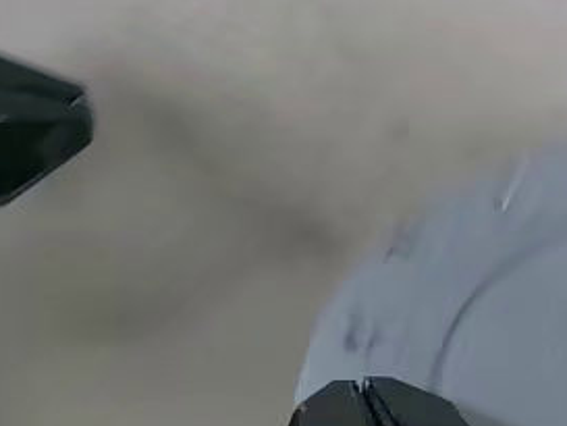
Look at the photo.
[INFO] the spot at pixel (x=516, y=418) camera range: 9.5 cm.
[INFO] deeper object, the spot at pixel (x=169, y=50) vs the spot at pixel (x=460, y=300): The spot at pixel (x=169, y=50).
[INFO] distance camera to the spot at pixel (x=555, y=177): 11.0 cm.
[INFO] the spot at pixel (x=381, y=57) camera distance: 20.2 cm.
[INFO] the spot at pixel (x=460, y=377) distance to camera: 10.1 cm.
[INFO] the spot at pixel (x=553, y=192) depth: 11.0 cm.
